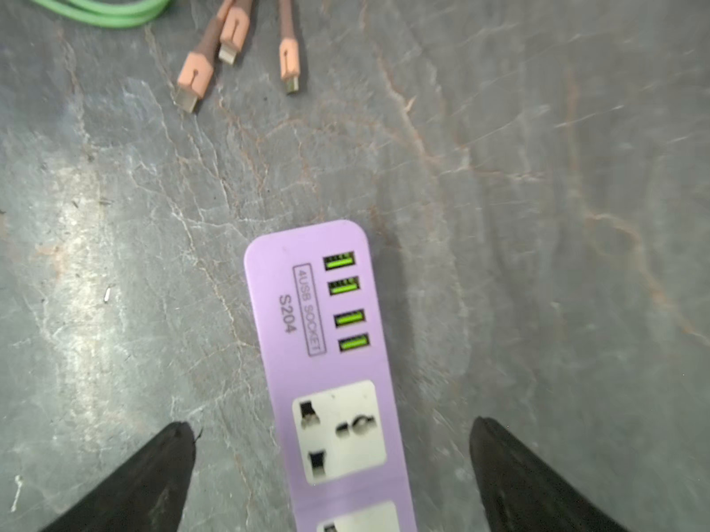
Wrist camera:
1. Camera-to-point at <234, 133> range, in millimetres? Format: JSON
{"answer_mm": 134}
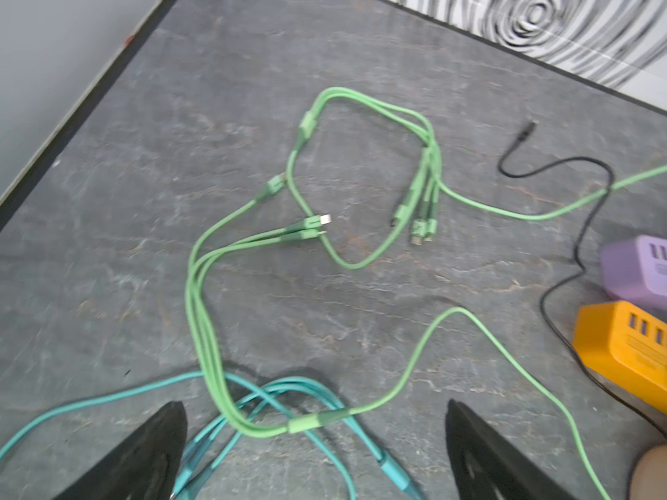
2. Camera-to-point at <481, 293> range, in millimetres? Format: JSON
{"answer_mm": 252}
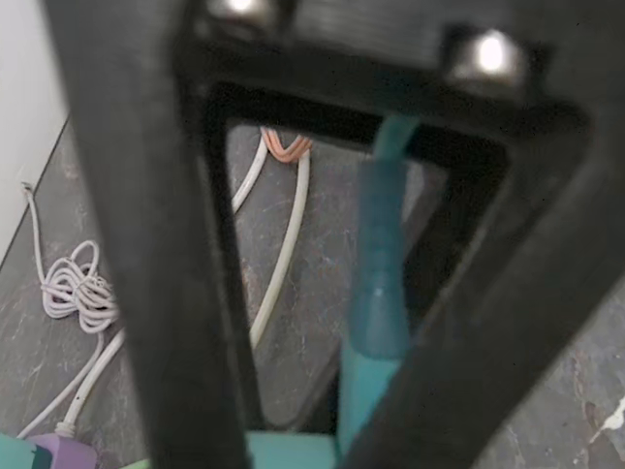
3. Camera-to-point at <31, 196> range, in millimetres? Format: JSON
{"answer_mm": 618}
